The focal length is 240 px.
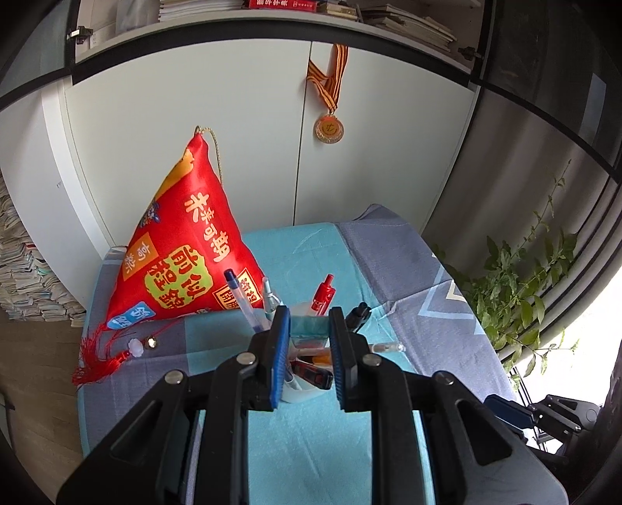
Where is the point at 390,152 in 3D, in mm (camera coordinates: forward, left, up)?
(572, -209, 270)

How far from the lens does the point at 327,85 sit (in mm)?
396

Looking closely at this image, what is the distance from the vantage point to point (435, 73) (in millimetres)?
429

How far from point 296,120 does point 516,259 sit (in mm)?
620

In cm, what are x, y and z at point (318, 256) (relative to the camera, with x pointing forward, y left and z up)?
(35.5, -0.9, -0.5)

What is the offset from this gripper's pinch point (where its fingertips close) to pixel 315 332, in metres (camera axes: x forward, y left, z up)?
(-0.009, -0.002, -0.007)

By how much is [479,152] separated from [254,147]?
2.313 feet

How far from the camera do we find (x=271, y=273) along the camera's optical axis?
1.065ft

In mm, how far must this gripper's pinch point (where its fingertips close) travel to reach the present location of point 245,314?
49

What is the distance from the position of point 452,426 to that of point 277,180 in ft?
1.82

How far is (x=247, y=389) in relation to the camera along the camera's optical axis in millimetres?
69

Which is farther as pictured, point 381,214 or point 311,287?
point 381,214

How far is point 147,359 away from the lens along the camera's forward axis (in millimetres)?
210

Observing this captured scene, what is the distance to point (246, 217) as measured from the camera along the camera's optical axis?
0.59 m

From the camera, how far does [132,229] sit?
0.48m

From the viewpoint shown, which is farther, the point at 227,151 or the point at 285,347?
the point at 227,151

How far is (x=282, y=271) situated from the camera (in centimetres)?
32.9

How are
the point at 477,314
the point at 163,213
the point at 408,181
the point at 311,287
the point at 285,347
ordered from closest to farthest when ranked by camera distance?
1. the point at 285,347
2. the point at 163,213
3. the point at 311,287
4. the point at 477,314
5. the point at 408,181

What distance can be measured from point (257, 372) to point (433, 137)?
0.72 metres

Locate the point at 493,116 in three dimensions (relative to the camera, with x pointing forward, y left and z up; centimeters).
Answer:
(50.1, -57.9, 44.0)

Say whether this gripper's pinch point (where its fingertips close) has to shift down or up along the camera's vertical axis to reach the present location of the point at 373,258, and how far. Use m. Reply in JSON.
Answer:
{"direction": "up", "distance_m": 0.028}

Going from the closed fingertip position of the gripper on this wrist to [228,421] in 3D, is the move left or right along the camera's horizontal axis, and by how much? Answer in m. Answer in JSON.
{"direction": "left", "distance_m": 0.022}

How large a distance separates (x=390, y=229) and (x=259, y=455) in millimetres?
401

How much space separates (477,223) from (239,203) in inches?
29.37

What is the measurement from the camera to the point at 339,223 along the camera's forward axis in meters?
0.41

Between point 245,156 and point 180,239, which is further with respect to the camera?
point 245,156

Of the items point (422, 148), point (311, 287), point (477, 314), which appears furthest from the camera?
point (422, 148)
